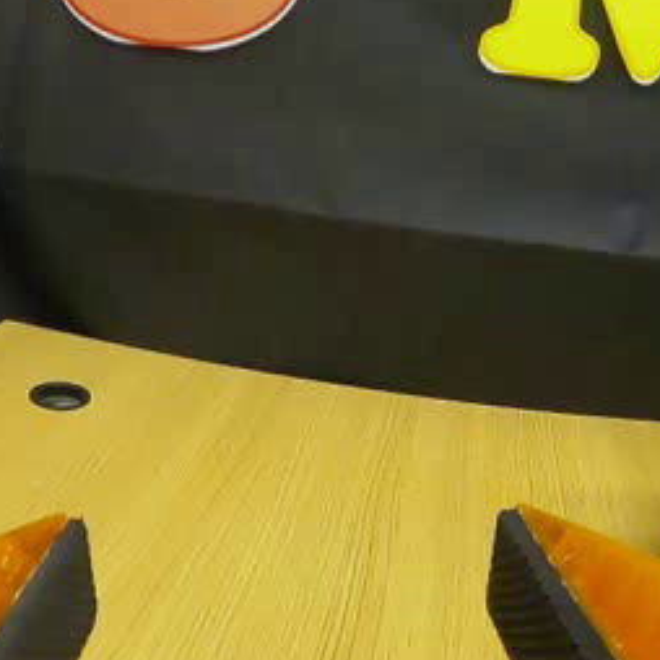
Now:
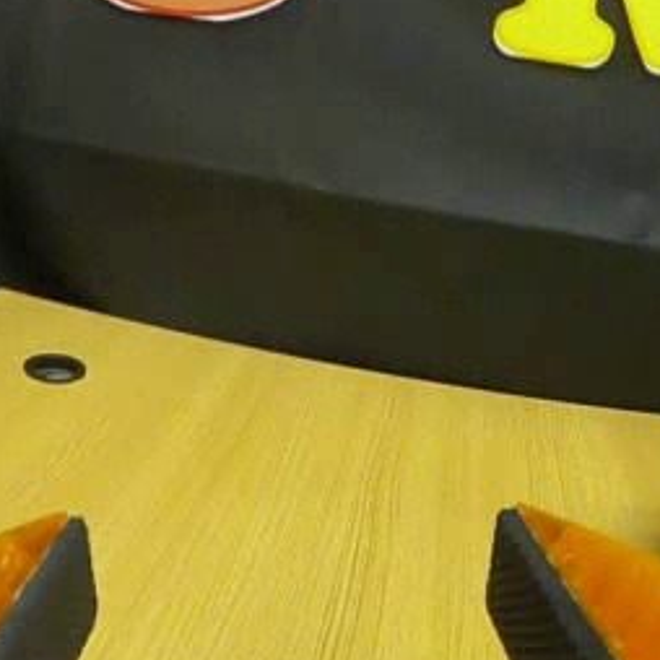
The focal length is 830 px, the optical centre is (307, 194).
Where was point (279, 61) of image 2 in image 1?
[269, 87]
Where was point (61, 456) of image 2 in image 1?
[68, 478]
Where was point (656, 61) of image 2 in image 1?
[641, 71]
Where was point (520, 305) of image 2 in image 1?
[518, 318]
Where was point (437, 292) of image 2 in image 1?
[435, 308]
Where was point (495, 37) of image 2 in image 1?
[480, 55]
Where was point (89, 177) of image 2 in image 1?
[89, 206]
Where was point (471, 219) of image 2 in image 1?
[465, 235]
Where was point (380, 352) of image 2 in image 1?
[382, 369]
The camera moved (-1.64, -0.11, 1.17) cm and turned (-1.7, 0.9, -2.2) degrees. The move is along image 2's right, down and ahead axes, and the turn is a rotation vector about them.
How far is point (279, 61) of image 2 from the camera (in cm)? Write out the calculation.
In image 1: (269, 87)
Lens distortion: too large to triangulate
Estimated depth ~ 73.1 cm
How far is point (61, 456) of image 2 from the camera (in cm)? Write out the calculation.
In image 1: (68, 478)
Lens distortion: too large to triangulate
Estimated depth ~ 52.5 cm
